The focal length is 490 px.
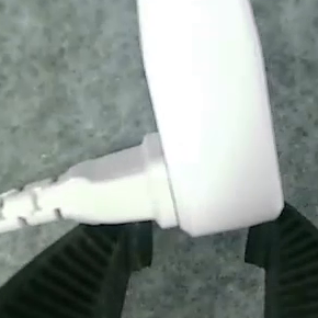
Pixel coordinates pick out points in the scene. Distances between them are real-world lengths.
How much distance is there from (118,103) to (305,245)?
0.052m

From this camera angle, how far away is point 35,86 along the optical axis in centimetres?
10.8

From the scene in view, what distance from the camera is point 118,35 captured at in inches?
4.27

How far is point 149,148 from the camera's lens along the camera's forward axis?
102 millimetres

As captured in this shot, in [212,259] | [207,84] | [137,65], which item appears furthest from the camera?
[212,259]

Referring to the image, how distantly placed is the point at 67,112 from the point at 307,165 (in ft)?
0.213

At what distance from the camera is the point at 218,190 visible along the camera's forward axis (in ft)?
0.311

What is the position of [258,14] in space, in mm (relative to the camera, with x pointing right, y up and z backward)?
(24, 34, -115)

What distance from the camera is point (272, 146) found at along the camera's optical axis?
94mm

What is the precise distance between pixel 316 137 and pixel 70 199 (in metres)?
0.067

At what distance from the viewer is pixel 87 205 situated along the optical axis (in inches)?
4.03

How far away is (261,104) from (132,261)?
4.7cm

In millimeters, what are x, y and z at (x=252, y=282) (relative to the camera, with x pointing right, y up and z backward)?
(26, -34, -138)

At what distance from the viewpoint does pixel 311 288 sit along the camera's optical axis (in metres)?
0.094

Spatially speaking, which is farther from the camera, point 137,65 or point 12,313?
point 137,65

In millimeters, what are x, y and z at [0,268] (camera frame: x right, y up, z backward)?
(-36, -25, -119)

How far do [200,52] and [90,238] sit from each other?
4.7cm

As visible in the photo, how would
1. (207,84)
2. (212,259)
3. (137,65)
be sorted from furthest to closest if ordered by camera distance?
(212,259) → (137,65) → (207,84)

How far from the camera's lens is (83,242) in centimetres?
10.6

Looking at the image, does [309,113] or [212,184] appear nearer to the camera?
[212,184]

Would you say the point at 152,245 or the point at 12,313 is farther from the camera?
the point at 152,245

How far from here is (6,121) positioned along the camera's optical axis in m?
0.108
